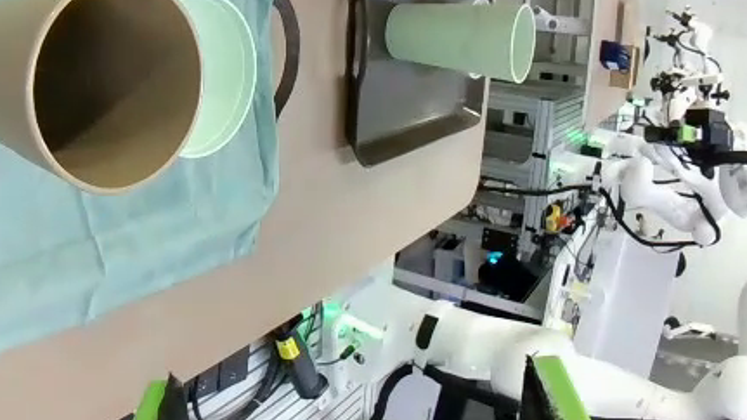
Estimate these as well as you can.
If a photographer sorted just the tan tumbler seen at (75, 72) and the green tumbler seen at (487, 39) into near and far layers, would the tan tumbler seen at (75, 72) go in the foreground or the background?

the foreground

When painting this scene from back to front, would the green tumbler seen at (487, 39) be painted after the tan tumbler seen at (75, 72)?

no

A tight bounding box around the green tumbler seen at (487, 39) must grow to also include the tan tumbler seen at (75, 72). Which side edge has to be pushed outward, the left or right one?

left

In the camera view, does sliding the tan tumbler seen at (75, 72) toward the green tumbler seen at (487, 39) mean moving it right or left?

right

